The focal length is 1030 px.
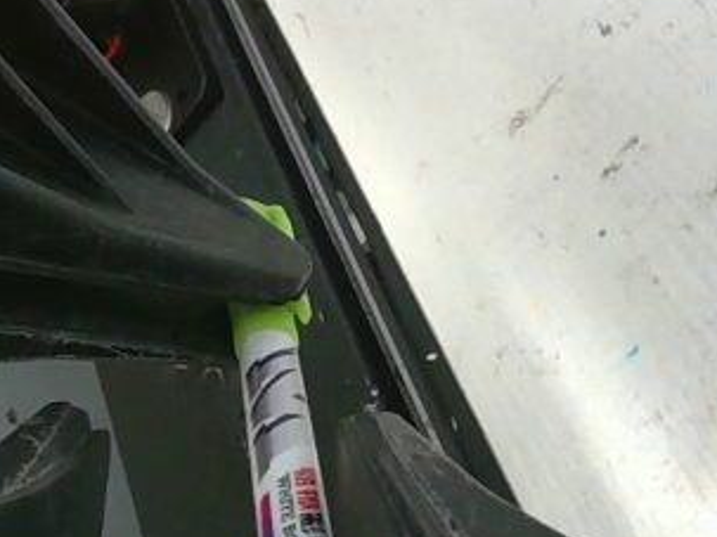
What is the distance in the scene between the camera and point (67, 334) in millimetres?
161

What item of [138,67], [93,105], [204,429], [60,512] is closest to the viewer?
[60,512]

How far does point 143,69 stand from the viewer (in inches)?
17.98

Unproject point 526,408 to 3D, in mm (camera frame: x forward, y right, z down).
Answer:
(300, 47, 40)

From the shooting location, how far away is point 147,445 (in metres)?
0.414

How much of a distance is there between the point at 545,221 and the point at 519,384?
0.048 m

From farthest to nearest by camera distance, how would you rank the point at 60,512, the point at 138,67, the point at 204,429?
the point at 138,67 → the point at 204,429 → the point at 60,512

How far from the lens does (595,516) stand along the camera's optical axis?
28.0 cm

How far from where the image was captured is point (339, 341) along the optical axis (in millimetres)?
354

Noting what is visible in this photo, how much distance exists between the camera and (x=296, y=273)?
177 mm

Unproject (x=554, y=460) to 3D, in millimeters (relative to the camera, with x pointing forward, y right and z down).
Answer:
(291, 53, 53)

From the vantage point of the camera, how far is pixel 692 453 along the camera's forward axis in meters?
0.265

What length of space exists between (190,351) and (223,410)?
214 mm

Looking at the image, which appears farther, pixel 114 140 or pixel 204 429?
pixel 204 429

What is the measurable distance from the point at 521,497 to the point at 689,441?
52mm

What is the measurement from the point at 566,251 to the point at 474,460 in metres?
0.067

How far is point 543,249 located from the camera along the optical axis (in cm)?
30.6

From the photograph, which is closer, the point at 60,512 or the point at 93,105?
the point at 60,512

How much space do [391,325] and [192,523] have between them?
11.7 cm

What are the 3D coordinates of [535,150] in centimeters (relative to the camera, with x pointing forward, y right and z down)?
(31.3, 5.1, -3.5)

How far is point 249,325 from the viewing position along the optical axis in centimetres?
17.5

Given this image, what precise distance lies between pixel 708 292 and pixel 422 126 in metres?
0.115
